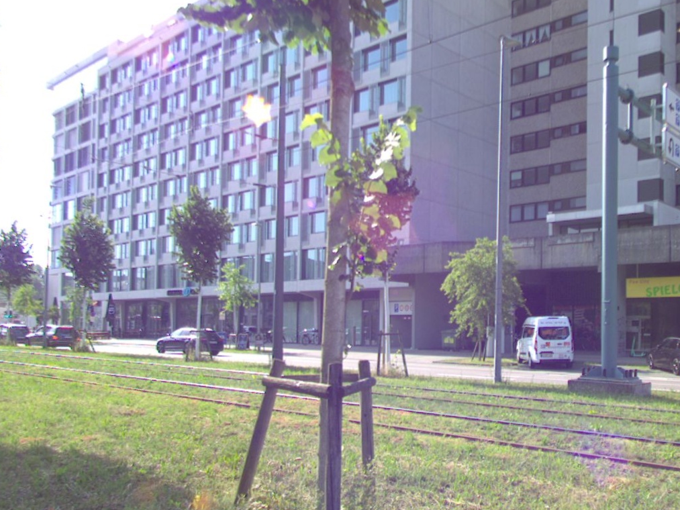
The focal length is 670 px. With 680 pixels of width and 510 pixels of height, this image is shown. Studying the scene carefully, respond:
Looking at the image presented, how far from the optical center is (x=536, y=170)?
52.3 meters

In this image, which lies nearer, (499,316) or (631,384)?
(631,384)

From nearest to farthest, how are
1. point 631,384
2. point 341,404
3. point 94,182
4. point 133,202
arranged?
point 341,404 < point 631,384 < point 133,202 < point 94,182

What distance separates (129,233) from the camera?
7586 centimetres

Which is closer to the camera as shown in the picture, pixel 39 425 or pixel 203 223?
pixel 39 425

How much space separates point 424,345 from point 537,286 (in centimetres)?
938

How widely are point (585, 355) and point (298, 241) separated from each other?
2534 centimetres

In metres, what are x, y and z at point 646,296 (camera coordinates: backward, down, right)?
(-33.61, 2.08, 16.07)

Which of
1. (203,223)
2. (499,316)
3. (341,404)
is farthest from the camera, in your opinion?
(203,223)

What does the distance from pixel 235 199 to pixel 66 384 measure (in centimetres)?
4675

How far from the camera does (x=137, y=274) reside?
243 feet

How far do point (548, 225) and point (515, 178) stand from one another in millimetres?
9984

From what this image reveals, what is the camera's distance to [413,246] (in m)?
41.4

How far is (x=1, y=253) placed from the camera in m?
40.7

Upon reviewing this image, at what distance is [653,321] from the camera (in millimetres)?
38523

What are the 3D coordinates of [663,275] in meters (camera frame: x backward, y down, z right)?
(-38.28, 1.11, 19.33)

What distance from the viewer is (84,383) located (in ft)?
53.4

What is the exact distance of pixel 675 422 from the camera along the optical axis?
892 centimetres

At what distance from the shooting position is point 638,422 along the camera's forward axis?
9169 millimetres

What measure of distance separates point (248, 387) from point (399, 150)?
12014 mm

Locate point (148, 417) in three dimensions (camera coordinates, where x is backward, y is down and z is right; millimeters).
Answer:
(-9853, 2290, -2744)

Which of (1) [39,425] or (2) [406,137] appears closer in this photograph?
(2) [406,137]

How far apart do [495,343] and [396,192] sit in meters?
5.04
